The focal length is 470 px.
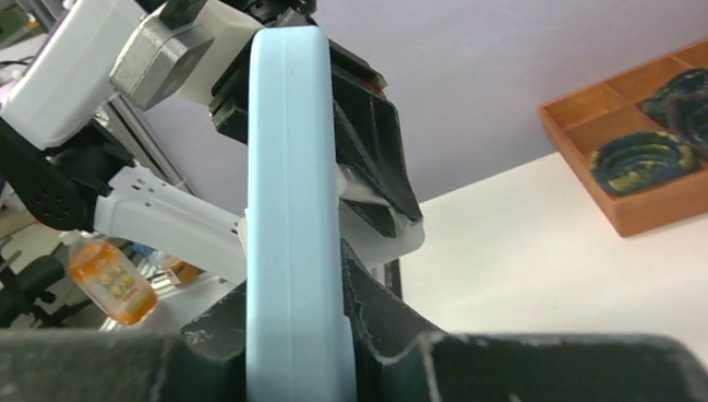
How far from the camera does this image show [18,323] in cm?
258.0

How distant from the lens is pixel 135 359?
0.033 metres

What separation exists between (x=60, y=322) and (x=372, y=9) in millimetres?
2785

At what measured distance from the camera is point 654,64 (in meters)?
0.665

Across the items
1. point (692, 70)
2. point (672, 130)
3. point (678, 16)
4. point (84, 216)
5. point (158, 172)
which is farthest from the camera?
point (158, 172)

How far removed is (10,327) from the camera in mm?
2558

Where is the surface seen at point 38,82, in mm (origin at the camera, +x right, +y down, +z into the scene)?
(-252, -95, 355)

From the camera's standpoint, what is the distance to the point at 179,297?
0.827m

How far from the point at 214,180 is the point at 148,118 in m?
0.145

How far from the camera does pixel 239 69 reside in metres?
0.251

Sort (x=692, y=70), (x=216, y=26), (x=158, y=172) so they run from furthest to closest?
1. (x=158, y=172)
2. (x=692, y=70)
3. (x=216, y=26)

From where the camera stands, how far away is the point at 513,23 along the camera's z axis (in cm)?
64.8

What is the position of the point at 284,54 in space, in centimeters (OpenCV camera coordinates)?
(-1.3, -2.6, 8.3)

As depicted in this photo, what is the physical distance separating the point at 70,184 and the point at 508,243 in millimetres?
478

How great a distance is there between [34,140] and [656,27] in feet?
2.442

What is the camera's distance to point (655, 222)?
1.642ft

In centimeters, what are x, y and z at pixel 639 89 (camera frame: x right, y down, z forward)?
(38.5, -15.2, 66.4)

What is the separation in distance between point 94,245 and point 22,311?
2.316m

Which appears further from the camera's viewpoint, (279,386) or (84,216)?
(84,216)

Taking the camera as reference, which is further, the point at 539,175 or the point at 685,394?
the point at 539,175

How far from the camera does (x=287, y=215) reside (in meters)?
0.072

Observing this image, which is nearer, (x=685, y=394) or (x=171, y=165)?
(x=685, y=394)

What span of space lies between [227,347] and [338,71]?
229mm
